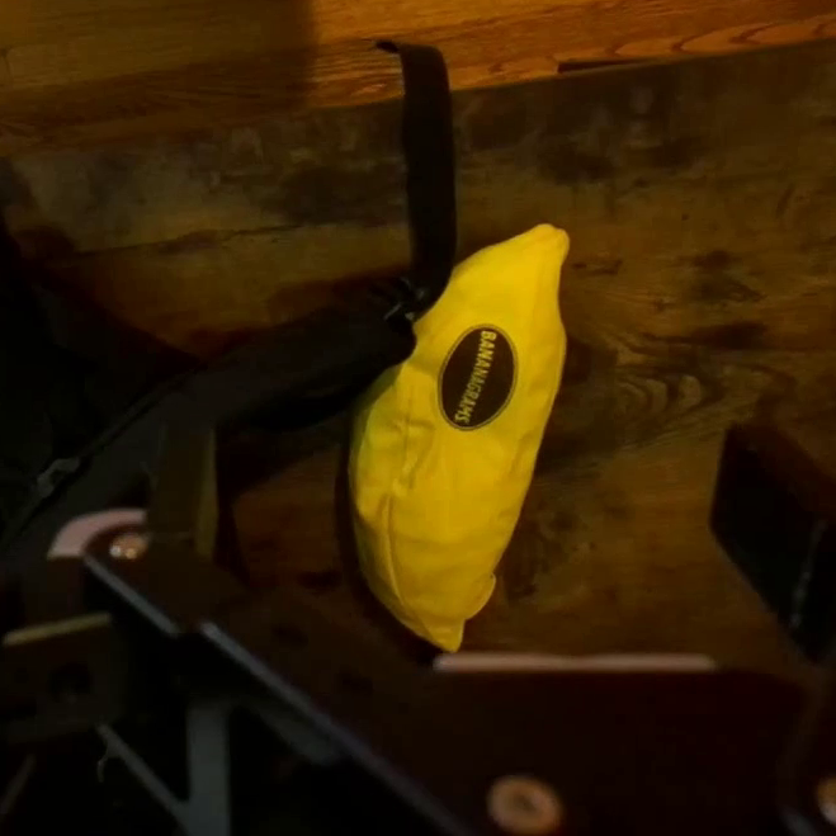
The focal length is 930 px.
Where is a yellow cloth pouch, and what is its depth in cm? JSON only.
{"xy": [457, 406], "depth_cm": 40.8}
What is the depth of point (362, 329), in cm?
38.5
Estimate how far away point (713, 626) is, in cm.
48.9
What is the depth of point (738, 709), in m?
0.090
